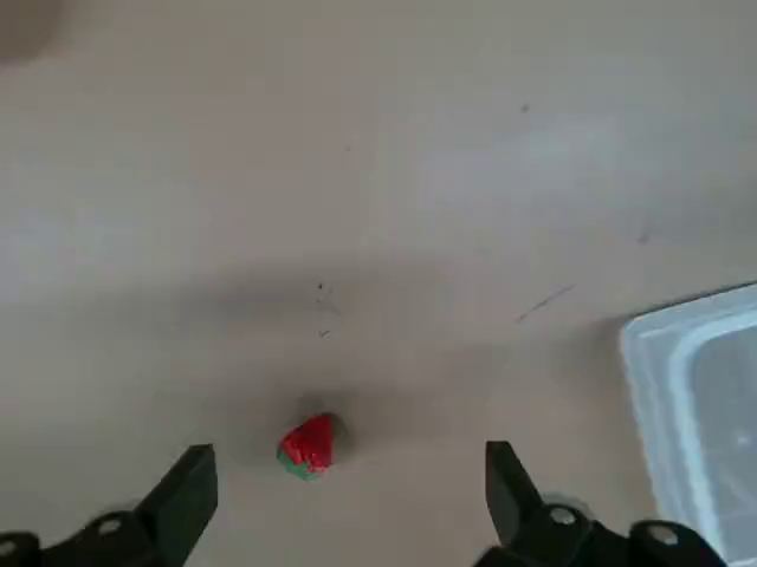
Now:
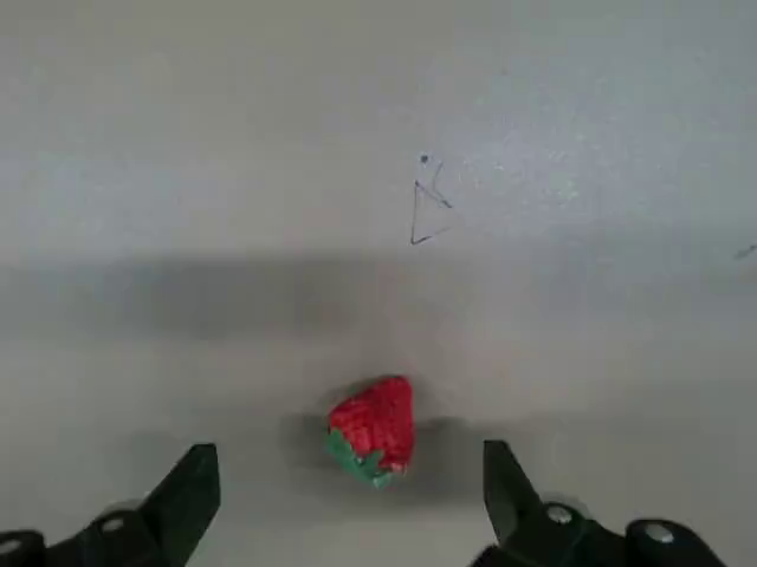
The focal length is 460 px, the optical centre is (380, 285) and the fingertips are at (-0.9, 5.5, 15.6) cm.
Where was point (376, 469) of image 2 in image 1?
[308, 472]
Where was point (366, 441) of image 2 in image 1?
[300, 456]
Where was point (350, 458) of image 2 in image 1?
[292, 466]
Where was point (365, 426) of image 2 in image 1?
[300, 447]
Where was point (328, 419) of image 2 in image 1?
[278, 445]
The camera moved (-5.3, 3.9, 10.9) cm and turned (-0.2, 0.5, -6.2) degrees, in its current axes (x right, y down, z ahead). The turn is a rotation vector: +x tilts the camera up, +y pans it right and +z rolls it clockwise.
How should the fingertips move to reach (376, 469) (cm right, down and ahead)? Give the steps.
Same point in image 1: (308, 472)
Lens distortion: small
With the camera's turn undone = (308, 472) rotated by (0.2, -0.5, 6.2) degrees = (284, 461)
Parallax in x = 284 - 376 = -92 px
Pixels from centre = 284 - 380 = -96 px
Depth = (focal length * move right - pixels from centre * move ahead) / parallax = (460 * (-5.3) - (-96) * 10.9) / (-92) = (-2438 - (-1046.4)) / (-92) = -1391.6 / (-92) = 15.1 cm
Right of the camera = (x - centre x) * depth / focal length = (376 - 380) * 15.1 / 460 = -0.1 cm
Down from the camera = (y - centre y) * depth / focal length = (469 - 285) * 15.1 / 460 = 6.0 cm
Offset = (right, down, depth) - fingertips = (-0.1, 6.0, 15.1) - (-0.9, 5.5, 15.6) = (0.8, 0.5, -0.5) cm
Is that point where the fingertips would close? yes
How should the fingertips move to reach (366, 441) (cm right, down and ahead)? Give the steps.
Same point in image 1: (300, 456)
Lens distortion: small
With the camera's turn undone = (300, 456) rotated by (0.2, -0.5, 6.2) degrees = (278, 445)
Parallax in x = 278 - 366 = -88 px
Pixels from centre = 278 - 380 = -102 px
Depth = (focal length * move right - pixels from centre * move ahead) / parallax = (460 * (-5.3) - (-102) * 10.9) / (-88) = (-2438 - (-1111.8)) / (-88) = -1326.2 / (-88) = 15.1 cm
Right of the camera = (x - centre x) * depth / focal length = (366 - 380) * 15.1 / 460 = -0.5 cm
Down from the camera = (y - centre y) * depth / focal length = (441 - 285) * 15.1 / 460 = 5.1 cm
Offset = (right, down, depth) - fingertips = (-0.5, 5.1, 15.1) - (-0.9, 5.5, 15.6) = (0.4, -0.4, -0.5) cm
Is that point where the fingertips would close? yes
